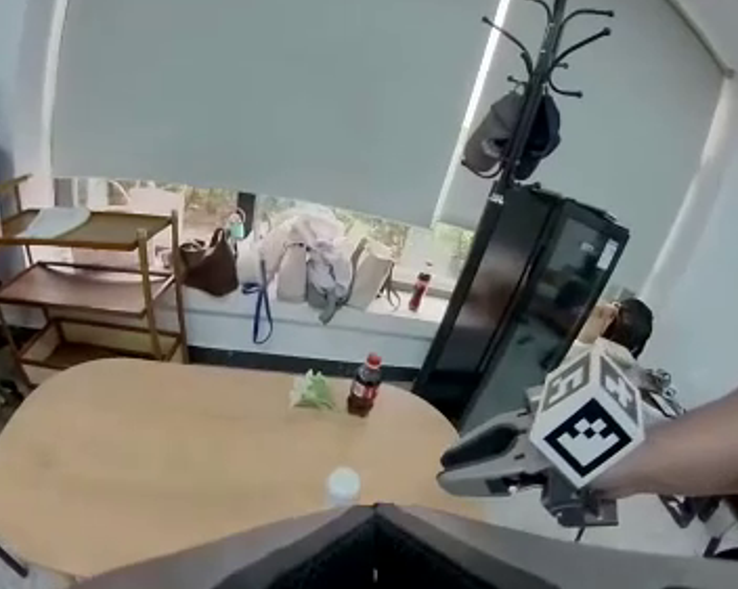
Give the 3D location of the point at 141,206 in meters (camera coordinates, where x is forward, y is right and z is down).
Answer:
(1.330, -1.080, -0.453)

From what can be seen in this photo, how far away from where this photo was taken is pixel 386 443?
25.47 inches

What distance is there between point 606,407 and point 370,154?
1.333 metres

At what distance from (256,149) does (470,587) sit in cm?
143.5

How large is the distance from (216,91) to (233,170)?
32.8cm

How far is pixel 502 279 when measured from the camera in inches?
40.95

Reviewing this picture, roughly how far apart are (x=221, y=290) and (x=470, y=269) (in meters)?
0.945

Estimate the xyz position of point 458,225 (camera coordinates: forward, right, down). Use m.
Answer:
(1.521, 0.431, -0.342)

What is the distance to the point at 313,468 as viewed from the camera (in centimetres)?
54.2

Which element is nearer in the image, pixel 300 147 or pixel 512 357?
pixel 512 357

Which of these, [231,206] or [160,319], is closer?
[160,319]

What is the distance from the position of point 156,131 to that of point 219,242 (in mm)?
565

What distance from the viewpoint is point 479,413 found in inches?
47.47

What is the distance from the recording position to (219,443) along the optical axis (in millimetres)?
533

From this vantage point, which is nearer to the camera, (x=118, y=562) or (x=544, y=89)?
(x=118, y=562)

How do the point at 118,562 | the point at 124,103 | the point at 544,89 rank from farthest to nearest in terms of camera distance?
1. the point at 124,103
2. the point at 544,89
3. the point at 118,562

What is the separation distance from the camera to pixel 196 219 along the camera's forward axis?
138.5 cm

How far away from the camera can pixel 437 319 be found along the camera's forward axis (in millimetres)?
1493

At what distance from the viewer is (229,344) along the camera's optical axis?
52.33 inches

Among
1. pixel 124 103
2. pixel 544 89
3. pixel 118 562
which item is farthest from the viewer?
pixel 124 103

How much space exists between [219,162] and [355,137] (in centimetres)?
56.7

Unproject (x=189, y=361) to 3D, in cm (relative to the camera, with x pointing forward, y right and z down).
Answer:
(131.7, -82.7, 29.2)

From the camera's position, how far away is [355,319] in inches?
54.68
